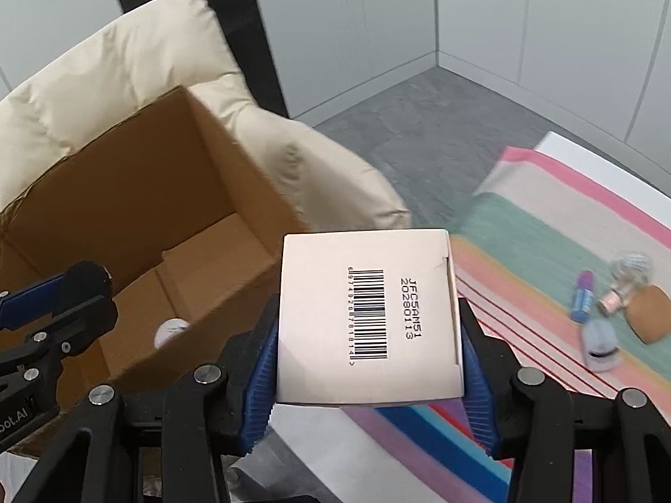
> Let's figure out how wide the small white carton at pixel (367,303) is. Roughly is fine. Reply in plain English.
A grasp on the small white carton at pixel (367,303) requires a jaw opening of about 5 cm.
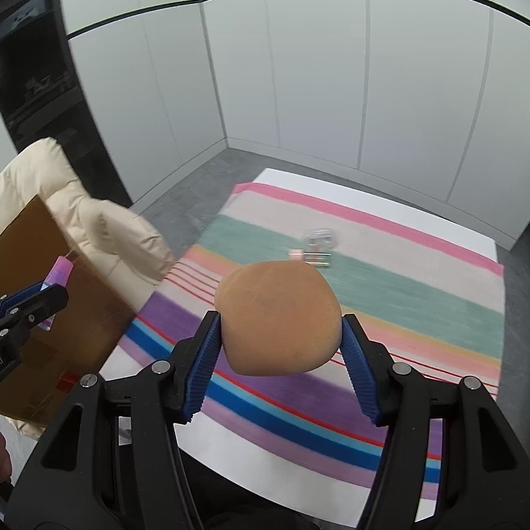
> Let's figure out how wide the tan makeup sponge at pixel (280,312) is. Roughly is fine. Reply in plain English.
A grasp on the tan makeup sponge at pixel (280,312) requires a jaw opening of about 5 cm.
